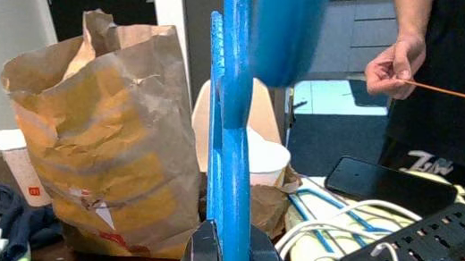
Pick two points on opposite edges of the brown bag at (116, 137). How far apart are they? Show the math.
Physical span ≈ 17.5 cm
Endpoints: (30, 152), (189, 125)
Span in pixels = √((189 - 30)² + (152 - 125)²) = 161 px
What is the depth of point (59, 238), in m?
0.522
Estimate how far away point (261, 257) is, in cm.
8.1
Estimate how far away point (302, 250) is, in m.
0.425
